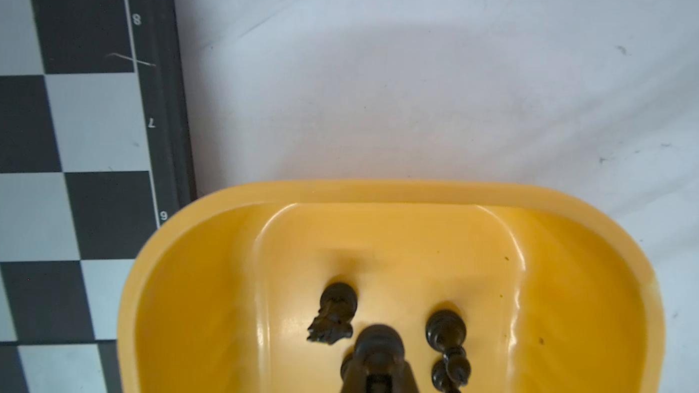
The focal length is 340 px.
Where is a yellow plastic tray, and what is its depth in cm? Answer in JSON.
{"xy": [513, 253], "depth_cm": 16.0}
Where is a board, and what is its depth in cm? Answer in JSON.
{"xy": [49, 149], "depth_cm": 13.5}
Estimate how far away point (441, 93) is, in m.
0.150
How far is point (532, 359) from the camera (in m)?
0.160
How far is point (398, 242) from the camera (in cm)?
15.9
